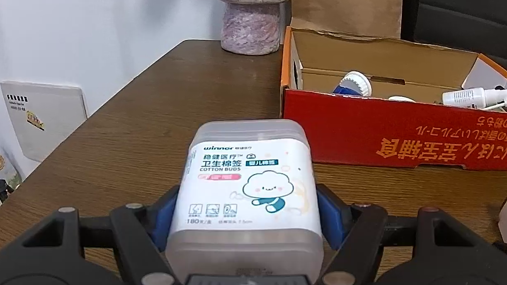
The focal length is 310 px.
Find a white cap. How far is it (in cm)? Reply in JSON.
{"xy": [353, 80], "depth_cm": 35.0}
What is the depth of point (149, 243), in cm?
7.6
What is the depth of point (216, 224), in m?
0.108
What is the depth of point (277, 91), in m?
0.404
